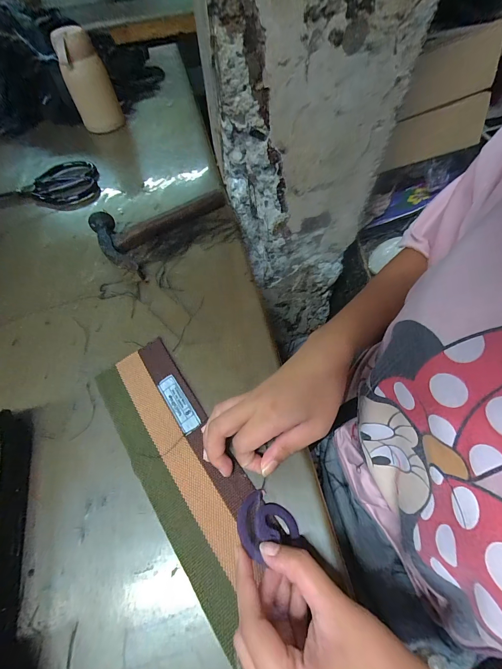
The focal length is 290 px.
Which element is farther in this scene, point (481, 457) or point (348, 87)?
point (348, 87)

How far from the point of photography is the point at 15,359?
1.081ft

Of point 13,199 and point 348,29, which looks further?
point 13,199

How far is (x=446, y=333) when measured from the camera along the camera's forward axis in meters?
0.182

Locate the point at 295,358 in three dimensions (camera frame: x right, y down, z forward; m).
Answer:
(0.041, 0.022, 0.265)

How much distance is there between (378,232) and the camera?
0.659 meters

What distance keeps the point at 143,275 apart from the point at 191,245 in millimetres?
78

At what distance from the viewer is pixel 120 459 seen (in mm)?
266

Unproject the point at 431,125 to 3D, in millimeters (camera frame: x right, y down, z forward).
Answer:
(297, -344, 474)

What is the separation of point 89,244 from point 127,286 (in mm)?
116

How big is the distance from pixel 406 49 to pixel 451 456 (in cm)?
37.9

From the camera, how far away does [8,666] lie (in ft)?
0.648

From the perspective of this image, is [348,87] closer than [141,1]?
Yes

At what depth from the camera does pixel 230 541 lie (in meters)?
0.228

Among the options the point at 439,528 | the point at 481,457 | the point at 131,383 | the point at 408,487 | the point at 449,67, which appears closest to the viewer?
the point at 481,457

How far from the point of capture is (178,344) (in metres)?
0.326

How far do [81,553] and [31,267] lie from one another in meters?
0.372

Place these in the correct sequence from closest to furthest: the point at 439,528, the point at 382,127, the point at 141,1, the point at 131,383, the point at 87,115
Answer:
the point at 439,528
the point at 131,383
the point at 382,127
the point at 87,115
the point at 141,1

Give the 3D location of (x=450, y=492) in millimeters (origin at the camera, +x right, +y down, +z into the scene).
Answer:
(129, 103, 187)

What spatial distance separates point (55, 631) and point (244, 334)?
28.2 cm

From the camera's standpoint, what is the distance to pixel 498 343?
6.23 inches

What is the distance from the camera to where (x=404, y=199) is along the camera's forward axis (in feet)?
2.107

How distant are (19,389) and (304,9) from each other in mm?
455
